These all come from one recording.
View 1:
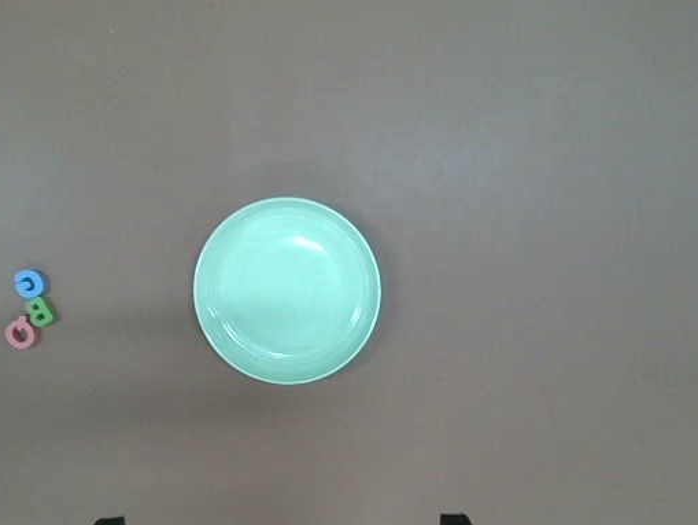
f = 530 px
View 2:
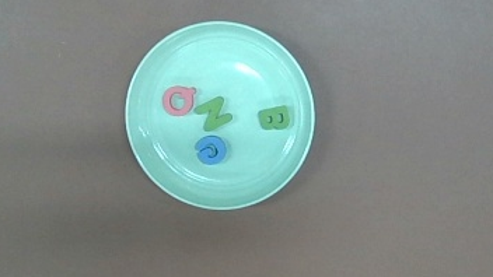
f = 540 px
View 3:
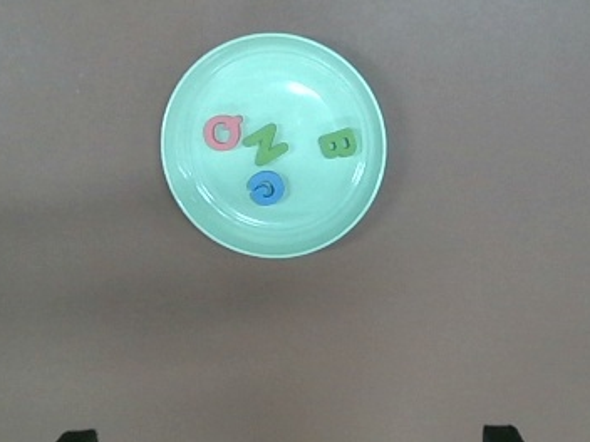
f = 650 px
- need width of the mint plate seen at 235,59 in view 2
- ~198 mm
